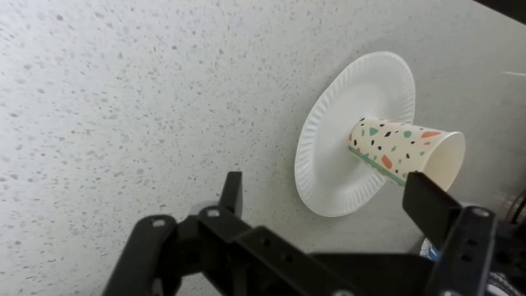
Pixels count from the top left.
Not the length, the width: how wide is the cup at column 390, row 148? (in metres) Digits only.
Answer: 0.071
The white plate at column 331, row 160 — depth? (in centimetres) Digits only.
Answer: 39.8
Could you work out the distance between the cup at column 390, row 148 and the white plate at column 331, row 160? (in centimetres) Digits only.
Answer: 8.1
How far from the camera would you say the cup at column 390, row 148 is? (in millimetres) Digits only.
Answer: 339
